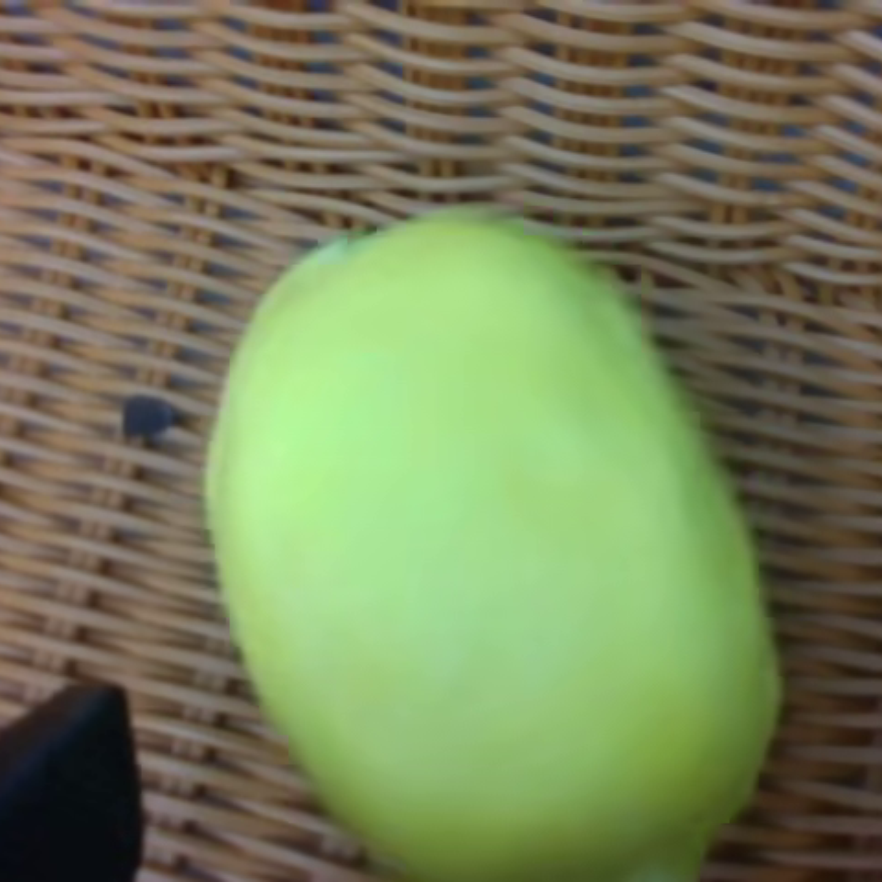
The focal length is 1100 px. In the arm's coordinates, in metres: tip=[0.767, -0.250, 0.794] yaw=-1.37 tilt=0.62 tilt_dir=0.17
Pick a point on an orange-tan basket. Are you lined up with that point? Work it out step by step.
Orange-tan basket: at (811, 307)
Where the gripper would land, going straight down: (544, 723)
Error right in the image ≈ 0.047 m
Error up in the image ≈ 0.070 m
Image right, in the arm's axes = (cos(yaw), sin(yaw)) = (cos(-1.37), sin(-1.37)) = (0.199, -0.980)
Image up, in the arm's axes = (-sin(yaw), cos(yaw)) = (0.980, 0.199)
Move = error right × image right + error up × image up = 0.047 × (0.199, -0.980) + 0.070 × (0.980, 0.199) = (0.078, -0.032) m
Goal = tip + move = (0.767, -0.250) + (0.078, -0.032) = (0.845, -0.282) m
Distance to move = √(0.078² + (-0.032)²) = 0.084 m
Lined up (within 0.02 m)? 0.084 ≥ 0.02, so no
